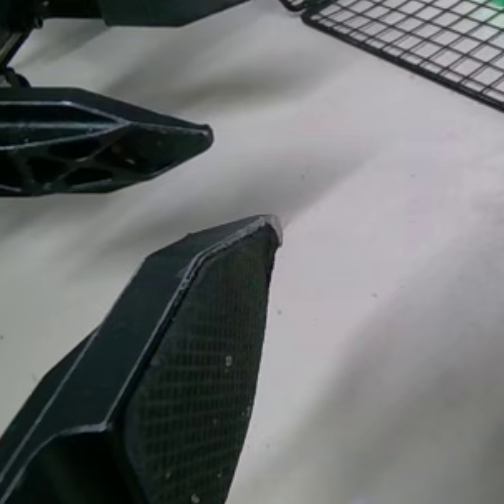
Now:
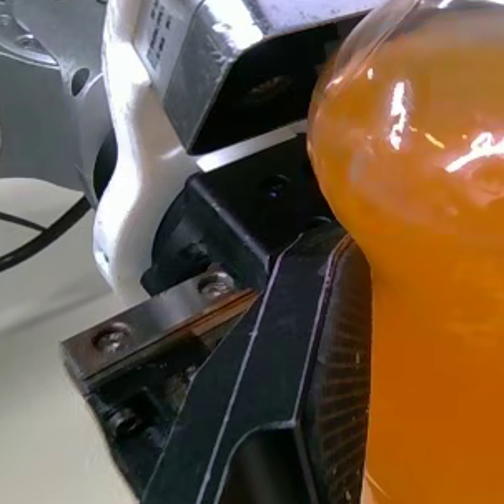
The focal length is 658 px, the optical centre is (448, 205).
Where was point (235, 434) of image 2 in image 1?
on the gripper
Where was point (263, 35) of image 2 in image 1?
out of view
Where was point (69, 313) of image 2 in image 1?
out of view
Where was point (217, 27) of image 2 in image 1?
out of view
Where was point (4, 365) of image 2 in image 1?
out of view
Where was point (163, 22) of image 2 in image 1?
out of view
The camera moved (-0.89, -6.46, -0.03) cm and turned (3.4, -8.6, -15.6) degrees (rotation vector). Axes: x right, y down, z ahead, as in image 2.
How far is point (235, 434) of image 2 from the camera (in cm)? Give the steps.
Match in image 1: it moves with the camera, so can't triangulate
Depth ≈ 5.8 cm
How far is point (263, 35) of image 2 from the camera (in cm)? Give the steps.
Match in image 1: out of view, so can't triangulate
Depth ≈ 9.0 cm
